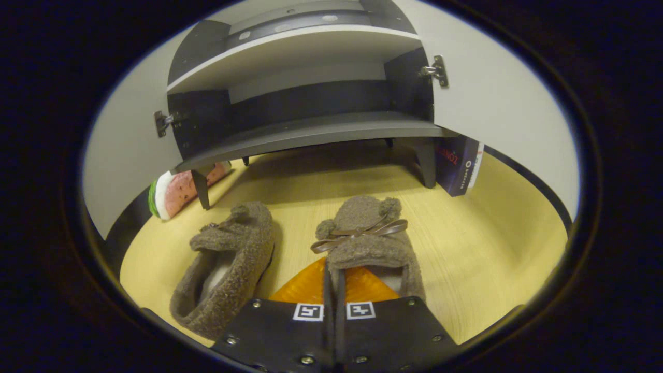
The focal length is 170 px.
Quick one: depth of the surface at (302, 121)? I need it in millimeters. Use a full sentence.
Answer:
The distance from the camera to the surface at (302, 121) comes out to 348mm.
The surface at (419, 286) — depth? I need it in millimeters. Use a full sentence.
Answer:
The distance from the camera to the surface at (419, 286) is 86mm.
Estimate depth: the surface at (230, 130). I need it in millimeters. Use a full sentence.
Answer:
The distance from the camera to the surface at (230, 130) is 417mm.
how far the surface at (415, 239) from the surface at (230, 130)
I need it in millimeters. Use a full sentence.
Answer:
The vector from the surface at (415, 239) to the surface at (230, 130) has a length of 566mm.
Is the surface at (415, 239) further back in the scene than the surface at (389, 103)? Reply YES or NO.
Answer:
NO
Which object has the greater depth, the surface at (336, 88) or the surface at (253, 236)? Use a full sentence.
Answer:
Of the surface at (336, 88) and the surface at (253, 236), the more remote from the camera is the surface at (336, 88).
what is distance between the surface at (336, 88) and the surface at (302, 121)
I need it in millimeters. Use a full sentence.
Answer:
As the crow flies, the surface at (336, 88) to the surface at (302, 121) is 173mm.
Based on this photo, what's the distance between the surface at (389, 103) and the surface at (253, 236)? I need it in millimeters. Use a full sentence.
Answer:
The real-world distance between the surface at (389, 103) and the surface at (253, 236) is approximately 493mm.
